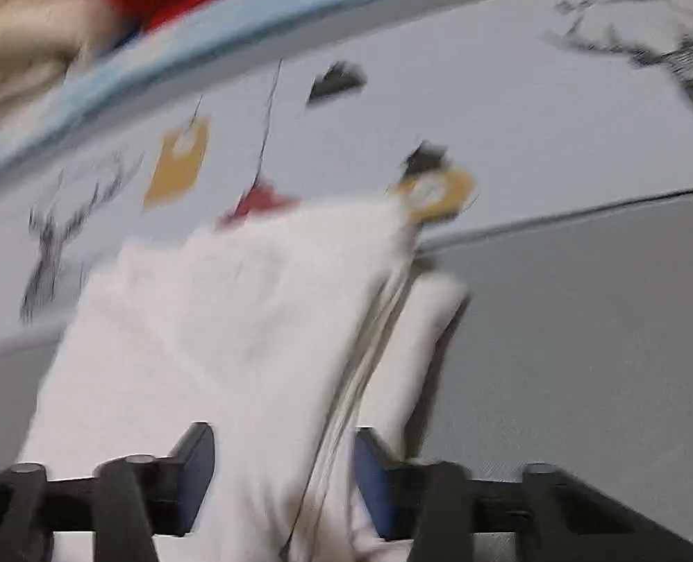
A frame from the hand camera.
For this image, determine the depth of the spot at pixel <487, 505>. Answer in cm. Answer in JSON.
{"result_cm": 8.3}
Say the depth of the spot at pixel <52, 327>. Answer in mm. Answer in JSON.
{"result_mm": 406}
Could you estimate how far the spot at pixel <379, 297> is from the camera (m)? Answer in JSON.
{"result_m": 0.253}
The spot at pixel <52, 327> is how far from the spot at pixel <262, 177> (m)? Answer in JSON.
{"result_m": 0.228}
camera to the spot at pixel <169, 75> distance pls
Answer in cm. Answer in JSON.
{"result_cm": 64.7}
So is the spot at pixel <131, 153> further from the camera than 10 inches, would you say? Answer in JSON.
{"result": true}
